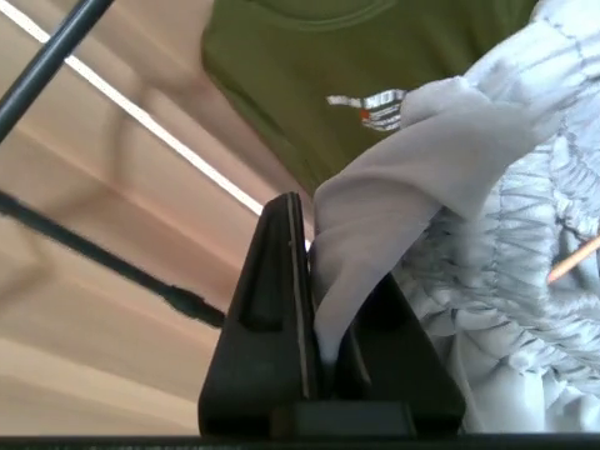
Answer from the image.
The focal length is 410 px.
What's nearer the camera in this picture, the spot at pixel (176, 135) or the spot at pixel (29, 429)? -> the spot at pixel (176, 135)
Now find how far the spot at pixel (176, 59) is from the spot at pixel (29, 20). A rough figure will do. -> around 19cm
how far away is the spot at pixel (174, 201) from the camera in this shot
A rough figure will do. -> around 69cm
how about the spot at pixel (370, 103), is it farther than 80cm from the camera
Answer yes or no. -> no
